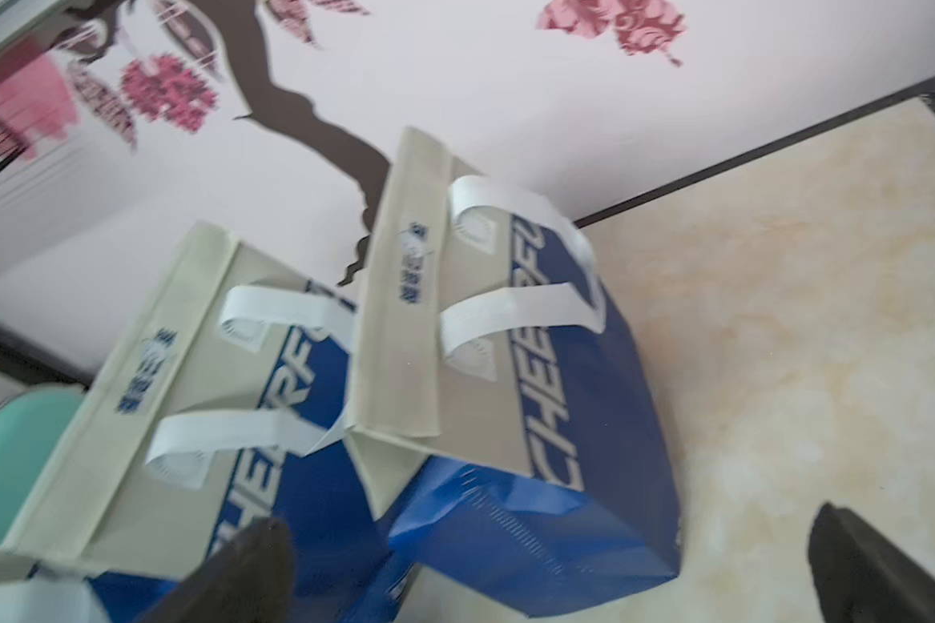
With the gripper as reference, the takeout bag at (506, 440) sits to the left.
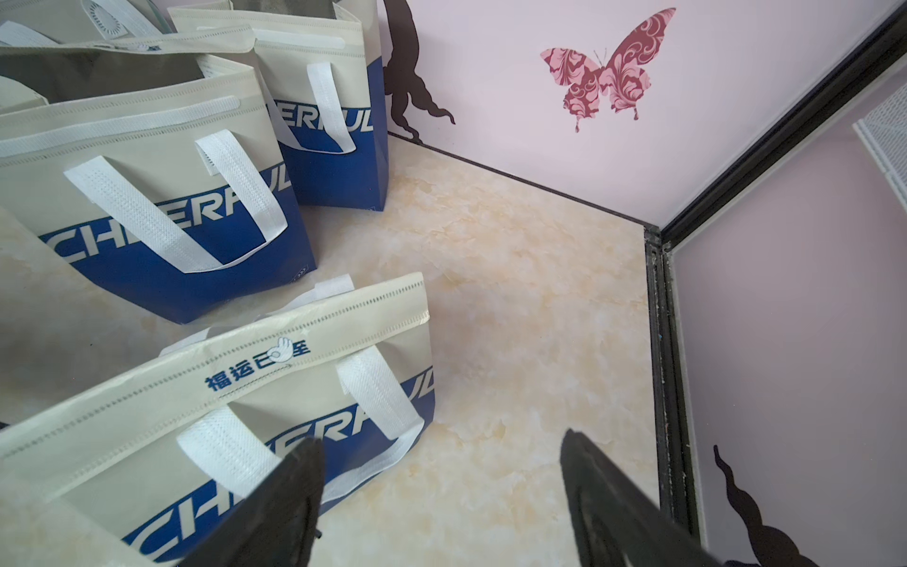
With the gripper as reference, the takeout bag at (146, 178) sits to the left.
